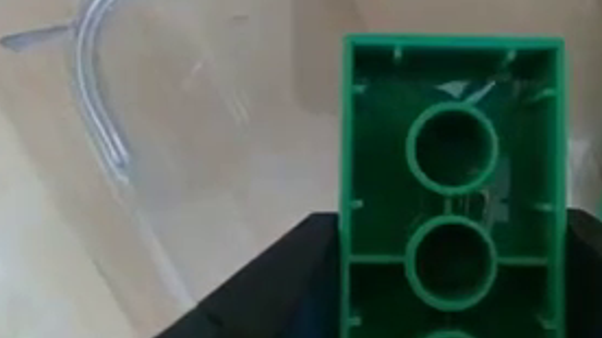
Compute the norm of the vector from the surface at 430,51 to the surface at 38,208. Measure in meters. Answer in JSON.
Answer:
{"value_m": 0.127}
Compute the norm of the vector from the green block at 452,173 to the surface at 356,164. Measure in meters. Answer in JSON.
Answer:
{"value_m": 0.014}
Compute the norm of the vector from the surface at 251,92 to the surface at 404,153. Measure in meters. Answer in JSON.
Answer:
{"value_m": 0.065}
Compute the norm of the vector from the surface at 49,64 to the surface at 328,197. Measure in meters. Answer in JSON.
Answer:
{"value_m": 0.073}
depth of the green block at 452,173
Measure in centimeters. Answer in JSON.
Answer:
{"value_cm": 9.7}
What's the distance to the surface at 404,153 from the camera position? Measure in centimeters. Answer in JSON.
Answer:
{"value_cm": 10.1}
